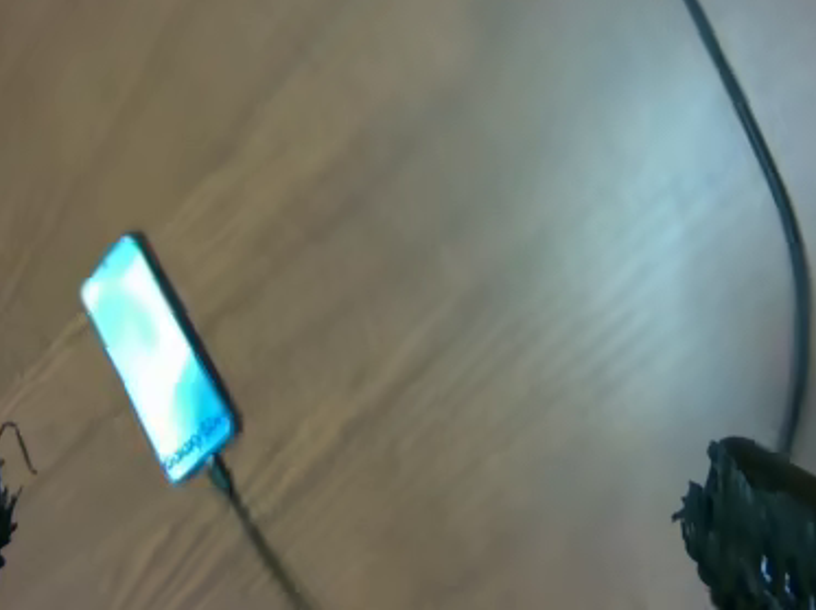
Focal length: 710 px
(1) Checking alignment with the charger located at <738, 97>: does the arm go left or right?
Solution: For alignment with the charger located at <738, 97>, the direction of travel is right.
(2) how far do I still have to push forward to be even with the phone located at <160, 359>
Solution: The approach-axis offset between the TCP and the phone located at <160, 359> is 0.316 m.
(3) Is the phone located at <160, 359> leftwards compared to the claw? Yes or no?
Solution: Yes
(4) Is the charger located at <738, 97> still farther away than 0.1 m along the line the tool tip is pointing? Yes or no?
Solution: Yes
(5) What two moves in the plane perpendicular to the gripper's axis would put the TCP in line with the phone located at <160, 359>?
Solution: To center the phone located at <160, 359> on the tool axis, the gripper moves 0.137 m left and 0.214 m down.
